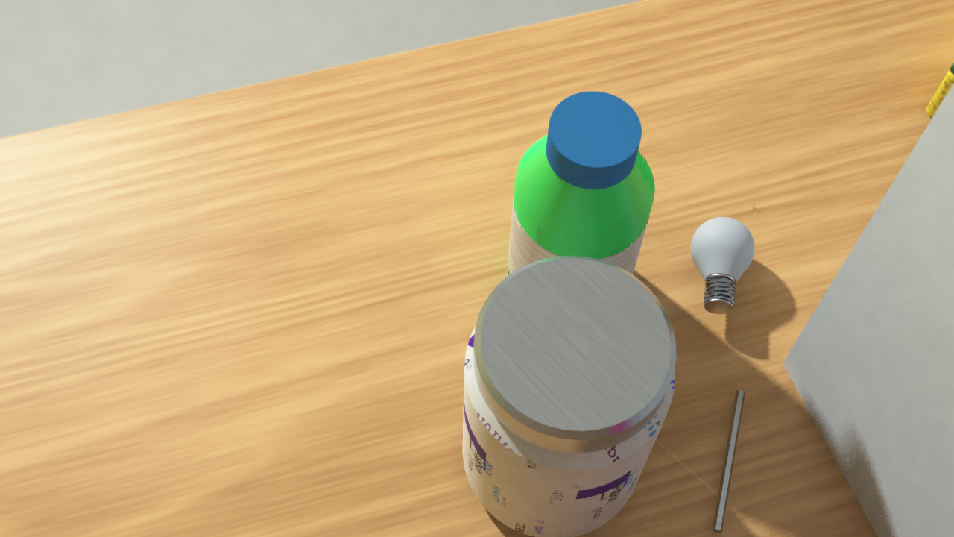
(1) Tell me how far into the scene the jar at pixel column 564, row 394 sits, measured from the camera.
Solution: 33.5 cm or so.
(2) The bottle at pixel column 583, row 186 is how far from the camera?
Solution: It's 37.6 cm away.
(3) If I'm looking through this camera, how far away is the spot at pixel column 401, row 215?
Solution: Somewhere near 48.0 cm.
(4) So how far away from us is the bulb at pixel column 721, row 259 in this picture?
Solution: That's 44.9 cm.
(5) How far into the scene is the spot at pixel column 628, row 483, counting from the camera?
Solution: That's 38.3 cm.
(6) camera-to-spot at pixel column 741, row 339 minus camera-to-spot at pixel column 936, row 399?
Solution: By about 10.4 cm.
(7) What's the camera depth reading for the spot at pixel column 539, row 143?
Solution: I'd say 39.8 cm.
